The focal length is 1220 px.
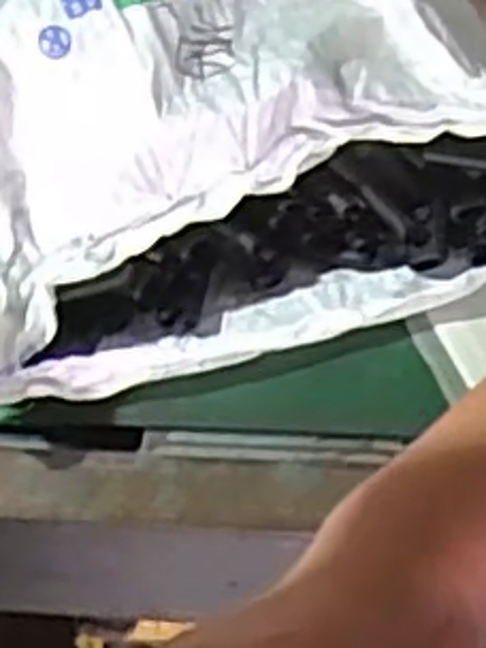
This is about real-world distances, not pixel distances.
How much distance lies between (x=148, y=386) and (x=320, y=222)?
16.1cm

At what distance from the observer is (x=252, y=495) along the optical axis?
2.203 feet

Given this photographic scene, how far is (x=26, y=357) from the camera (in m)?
0.712

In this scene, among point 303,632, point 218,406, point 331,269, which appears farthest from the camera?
point 331,269

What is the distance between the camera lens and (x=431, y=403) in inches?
29.40

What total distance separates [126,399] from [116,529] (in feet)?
0.303

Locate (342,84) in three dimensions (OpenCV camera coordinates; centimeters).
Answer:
(6.5, -15.6, 78.4)

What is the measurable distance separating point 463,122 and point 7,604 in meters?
0.416

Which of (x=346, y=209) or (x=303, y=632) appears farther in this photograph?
(x=346, y=209)

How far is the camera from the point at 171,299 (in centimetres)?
78.2

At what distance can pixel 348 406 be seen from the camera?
2.391ft

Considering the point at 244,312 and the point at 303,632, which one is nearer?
the point at 303,632

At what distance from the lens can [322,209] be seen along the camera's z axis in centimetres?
79.7

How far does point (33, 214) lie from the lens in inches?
29.96

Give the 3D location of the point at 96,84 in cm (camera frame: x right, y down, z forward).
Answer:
(-9.1, -14.9, 74.3)

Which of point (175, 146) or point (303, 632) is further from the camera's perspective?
point (175, 146)

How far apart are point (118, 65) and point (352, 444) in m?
0.272

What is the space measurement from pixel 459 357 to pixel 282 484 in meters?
0.153

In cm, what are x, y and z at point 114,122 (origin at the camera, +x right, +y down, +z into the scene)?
(-7.9, -12.3, 73.5)

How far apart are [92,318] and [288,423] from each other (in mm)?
138

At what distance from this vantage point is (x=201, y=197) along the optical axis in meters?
0.762

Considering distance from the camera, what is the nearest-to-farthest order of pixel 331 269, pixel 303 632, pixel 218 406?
pixel 303 632
pixel 218 406
pixel 331 269

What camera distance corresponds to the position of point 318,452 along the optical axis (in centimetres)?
70.9
